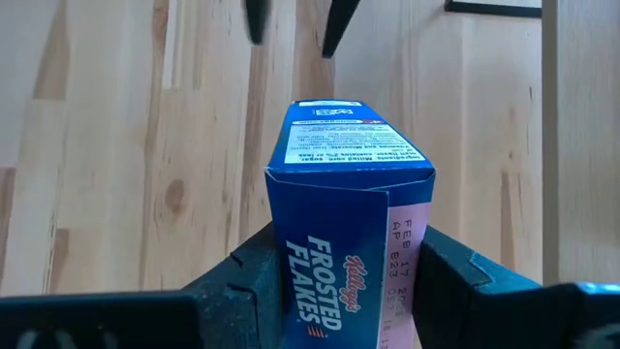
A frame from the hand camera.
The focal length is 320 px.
* **point (232,322)/point (119,159) farther from lens:** Point (119,159).
* **point (186,174) depth estimate:** 312 millimetres.
* **sensor-to-point (480,95) distance:** 331 millimetres.
* **point (58,206) camera depth:** 304 millimetres.
* **point (367,153) vs point (241,218) nearer:** Point (367,153).
* **range point (480,95) to point (119,159):** 377 millimetres.
